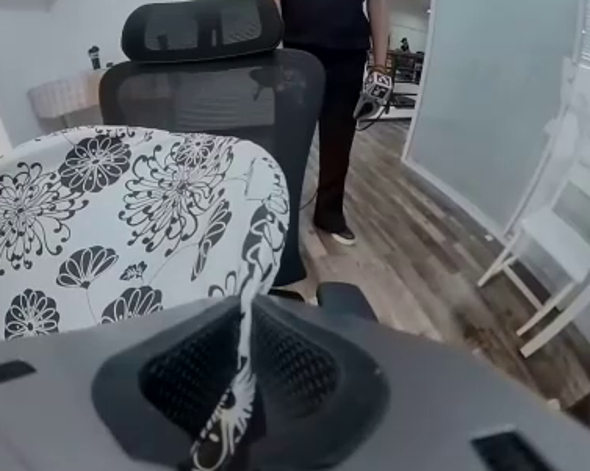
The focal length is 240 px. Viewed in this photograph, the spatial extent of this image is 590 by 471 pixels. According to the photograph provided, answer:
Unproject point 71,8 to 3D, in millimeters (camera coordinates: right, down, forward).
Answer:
(-1825, -1841, 823)

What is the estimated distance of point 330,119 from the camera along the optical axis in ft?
2.894

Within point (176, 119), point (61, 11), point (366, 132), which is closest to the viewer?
point (176, 119)

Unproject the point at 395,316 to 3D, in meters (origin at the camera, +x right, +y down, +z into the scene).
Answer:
(0.445, 0.366, 1.058)

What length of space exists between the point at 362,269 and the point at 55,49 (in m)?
2.947

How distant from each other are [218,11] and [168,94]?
8.40 inches

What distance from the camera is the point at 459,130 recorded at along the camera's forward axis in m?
1.520

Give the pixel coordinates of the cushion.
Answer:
(125, 218)

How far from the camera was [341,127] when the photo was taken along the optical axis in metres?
0.910

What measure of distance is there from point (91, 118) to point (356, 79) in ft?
7.443

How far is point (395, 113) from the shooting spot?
303.8cm

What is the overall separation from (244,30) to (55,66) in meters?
2.333

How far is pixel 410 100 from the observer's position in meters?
3.136

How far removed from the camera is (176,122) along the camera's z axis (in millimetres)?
418

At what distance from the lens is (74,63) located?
112.9cm

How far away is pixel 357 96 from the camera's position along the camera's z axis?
80.8 centimetres

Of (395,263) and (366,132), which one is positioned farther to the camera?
(366,132)

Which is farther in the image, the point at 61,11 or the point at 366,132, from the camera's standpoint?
the point at 366,132
